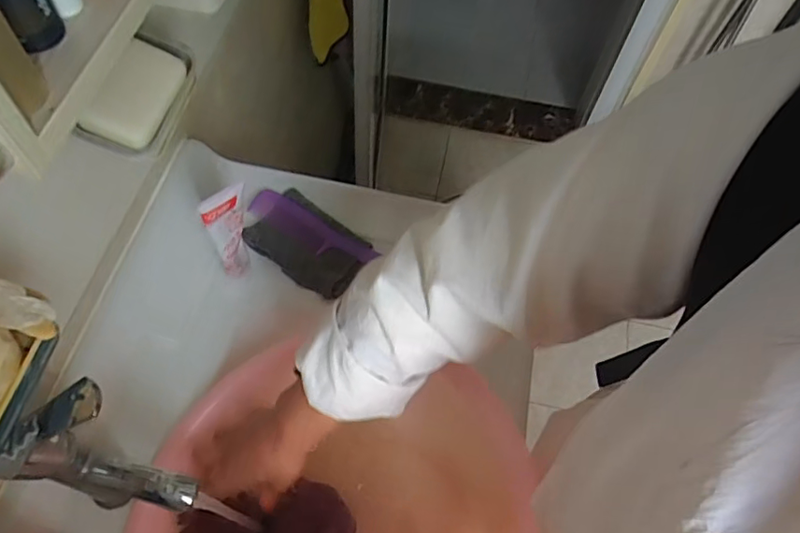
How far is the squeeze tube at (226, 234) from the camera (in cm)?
60.3
